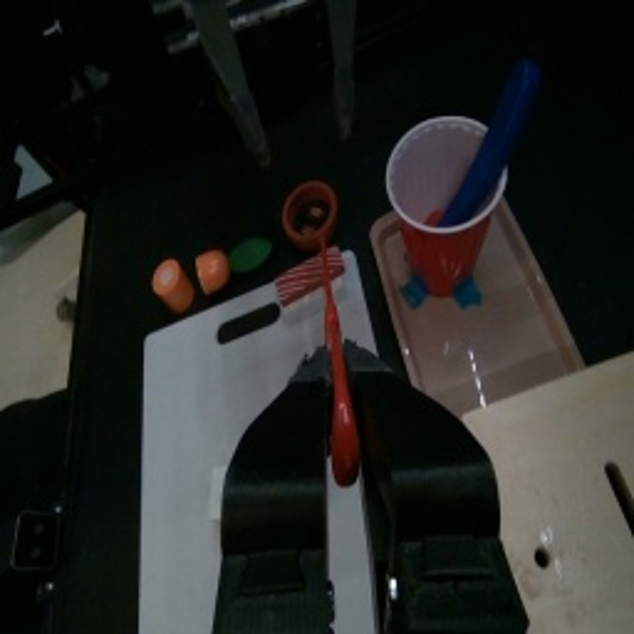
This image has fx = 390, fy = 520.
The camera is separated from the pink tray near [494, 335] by 39.3 centimetres.
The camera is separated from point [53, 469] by 46.0 centimetres.
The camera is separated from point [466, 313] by 40.9 centimetres.
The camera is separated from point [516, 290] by 40.4 centimetres.
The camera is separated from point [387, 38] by 59.7 centimetres.
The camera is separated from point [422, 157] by 38.0 centimetres.
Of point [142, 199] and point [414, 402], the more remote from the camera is point [142, 199].
